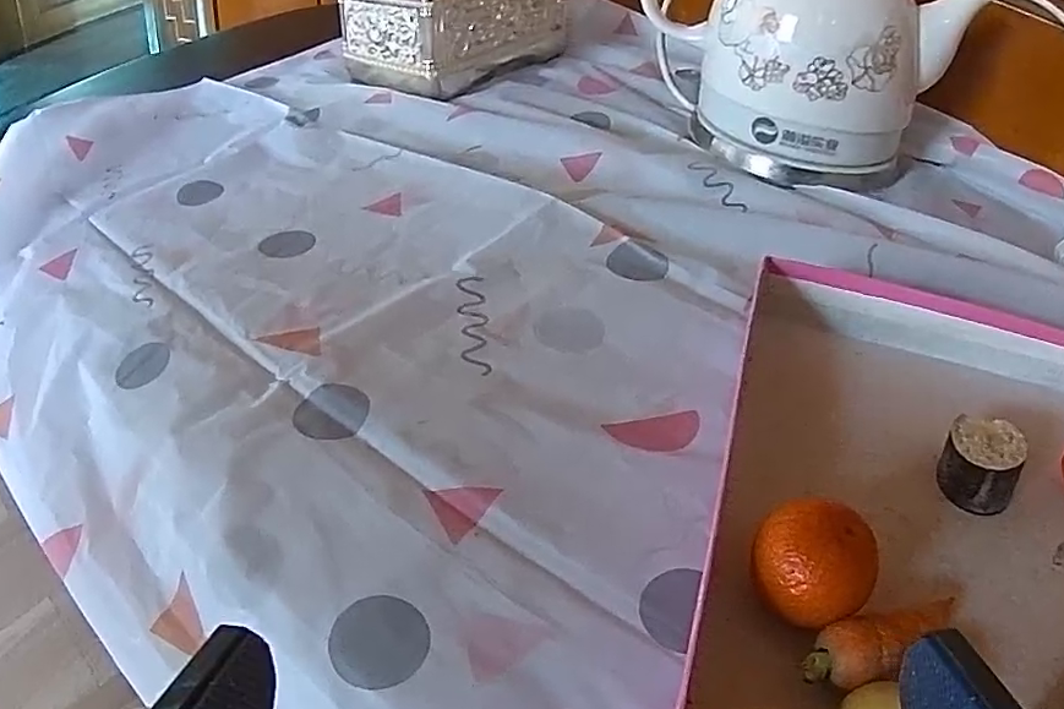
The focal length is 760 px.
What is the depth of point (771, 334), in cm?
32.6
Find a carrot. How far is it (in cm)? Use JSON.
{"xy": [860, 648], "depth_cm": 19.3}
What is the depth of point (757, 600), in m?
0.227
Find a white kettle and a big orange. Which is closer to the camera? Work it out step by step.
White kettle: at (819, 50), depth ≈ 40.2 cm
Big orange: at (812, 560), depth ≈ 20.1 cm
Depths: 20.1 < 40.2
Answer: big orange
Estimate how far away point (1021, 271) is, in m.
0.359
